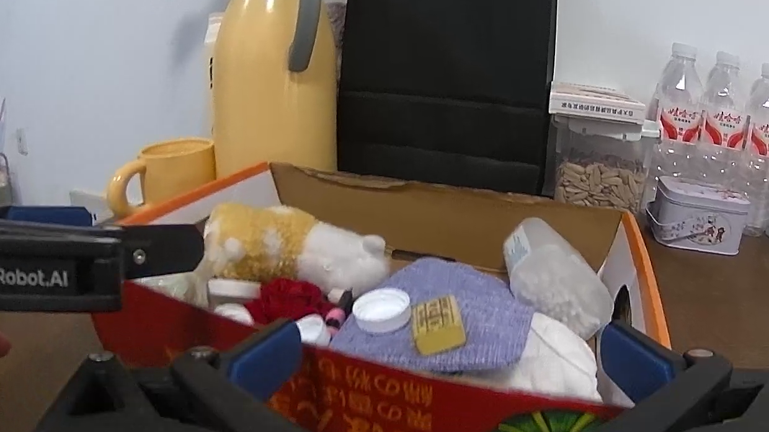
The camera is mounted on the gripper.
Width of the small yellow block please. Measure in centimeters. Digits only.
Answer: 2.3
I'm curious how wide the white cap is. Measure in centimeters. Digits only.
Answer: 3.0
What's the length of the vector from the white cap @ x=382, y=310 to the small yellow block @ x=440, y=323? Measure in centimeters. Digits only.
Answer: 4.3
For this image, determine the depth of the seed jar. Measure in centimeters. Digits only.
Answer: 47.4
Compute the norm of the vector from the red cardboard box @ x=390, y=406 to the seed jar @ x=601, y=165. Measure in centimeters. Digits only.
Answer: 37.9
